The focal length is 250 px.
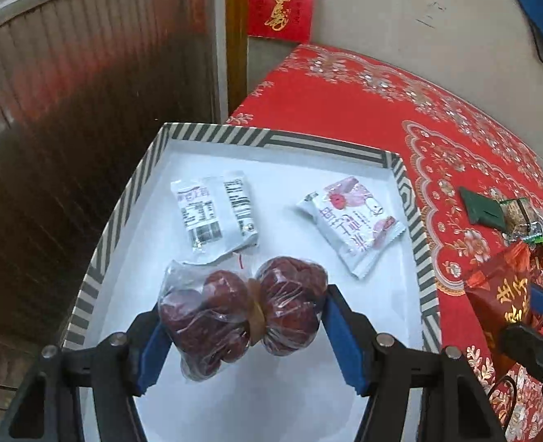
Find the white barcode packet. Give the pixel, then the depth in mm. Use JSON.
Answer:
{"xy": [213, 214], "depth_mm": 173}

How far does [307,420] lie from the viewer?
11.8 centimetres

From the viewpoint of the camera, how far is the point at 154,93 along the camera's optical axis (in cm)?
39.4

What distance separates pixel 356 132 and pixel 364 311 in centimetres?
21.9

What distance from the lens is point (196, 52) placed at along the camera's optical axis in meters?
0.471

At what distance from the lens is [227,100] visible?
652mm

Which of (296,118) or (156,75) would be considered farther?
(156,75)

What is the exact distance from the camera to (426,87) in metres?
0.468

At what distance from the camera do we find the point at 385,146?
281mm

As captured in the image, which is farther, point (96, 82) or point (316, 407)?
point (96, 82)

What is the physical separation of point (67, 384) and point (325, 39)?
2.445 feet

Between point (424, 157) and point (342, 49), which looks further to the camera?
point (342, 49)

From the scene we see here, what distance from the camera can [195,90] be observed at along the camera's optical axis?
546 mm

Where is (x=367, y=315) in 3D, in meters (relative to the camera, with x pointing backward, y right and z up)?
(-0.161, 0.069, -0.066)

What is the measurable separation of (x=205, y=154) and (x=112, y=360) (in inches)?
7.96

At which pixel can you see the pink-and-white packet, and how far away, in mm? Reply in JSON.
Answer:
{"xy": [352, 224], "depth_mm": 182}

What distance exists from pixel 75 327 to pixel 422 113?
0.532m

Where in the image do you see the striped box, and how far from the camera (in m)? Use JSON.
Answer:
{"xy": [274, 140], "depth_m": 0.215}

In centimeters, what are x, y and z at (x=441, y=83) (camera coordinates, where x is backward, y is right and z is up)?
(-50.4, 48.5, 37.7)

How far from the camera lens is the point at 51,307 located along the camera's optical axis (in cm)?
25.7
